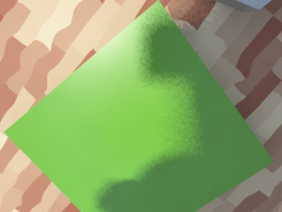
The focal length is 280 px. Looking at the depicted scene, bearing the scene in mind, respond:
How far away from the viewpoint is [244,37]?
5.44 inches

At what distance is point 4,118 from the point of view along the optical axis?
0.14 meters

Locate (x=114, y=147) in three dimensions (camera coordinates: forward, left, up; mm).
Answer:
(140, 14, -21)

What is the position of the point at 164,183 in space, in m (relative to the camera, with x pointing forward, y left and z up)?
(0.146, -0.012, -0.041)

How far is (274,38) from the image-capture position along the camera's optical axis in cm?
13.9

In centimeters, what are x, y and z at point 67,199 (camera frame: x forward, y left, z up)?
(15.8, 4.3, -5.5)

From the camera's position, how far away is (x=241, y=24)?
0.448 feet

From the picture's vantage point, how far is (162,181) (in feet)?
0.48

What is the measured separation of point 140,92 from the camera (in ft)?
0.44

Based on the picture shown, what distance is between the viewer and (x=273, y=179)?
15.8 centimetres

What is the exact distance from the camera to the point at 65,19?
0.436 feet

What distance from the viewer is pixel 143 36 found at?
0.13 meters
